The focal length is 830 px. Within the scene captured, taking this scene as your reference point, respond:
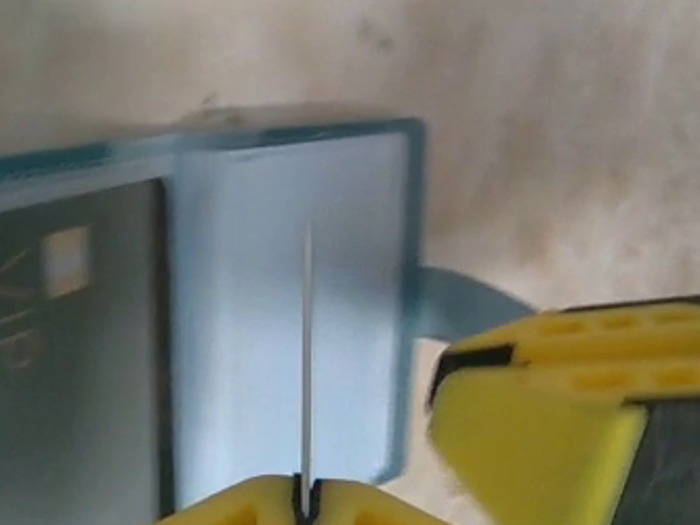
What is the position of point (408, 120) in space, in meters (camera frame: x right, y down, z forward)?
(0.016, -0.038, 0.222)

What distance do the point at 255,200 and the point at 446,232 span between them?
83 mm

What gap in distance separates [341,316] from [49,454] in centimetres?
8.8

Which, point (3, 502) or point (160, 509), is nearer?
point (3, 502)

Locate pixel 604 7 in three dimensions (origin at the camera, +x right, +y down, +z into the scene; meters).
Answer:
(0.092, -0.093, 0.300)

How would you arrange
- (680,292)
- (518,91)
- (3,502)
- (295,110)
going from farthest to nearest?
(680,292)
(518,91)
(295,110)
(3,502)

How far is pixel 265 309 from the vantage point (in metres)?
0.196

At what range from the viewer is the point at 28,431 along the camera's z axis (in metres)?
0.141

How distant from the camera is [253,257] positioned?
0.620ft

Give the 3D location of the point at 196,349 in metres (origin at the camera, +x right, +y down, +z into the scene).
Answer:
(-0.033, 0.018, 0.176)

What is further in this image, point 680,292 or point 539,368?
point 680,292

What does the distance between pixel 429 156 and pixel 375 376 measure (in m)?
0.064

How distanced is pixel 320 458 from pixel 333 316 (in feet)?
0.125

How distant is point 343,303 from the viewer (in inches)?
8.35

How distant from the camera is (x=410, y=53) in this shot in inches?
8.64

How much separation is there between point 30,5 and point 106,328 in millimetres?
58

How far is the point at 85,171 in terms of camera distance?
0.461 feet

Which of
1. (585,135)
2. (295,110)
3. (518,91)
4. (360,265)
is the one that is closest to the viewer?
(295,110)

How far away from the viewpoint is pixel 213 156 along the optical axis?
0.557 ft

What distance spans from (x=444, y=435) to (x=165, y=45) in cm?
9.2

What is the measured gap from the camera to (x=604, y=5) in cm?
30.0

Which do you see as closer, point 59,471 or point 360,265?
point 59,471

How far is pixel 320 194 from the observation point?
0.199 metres
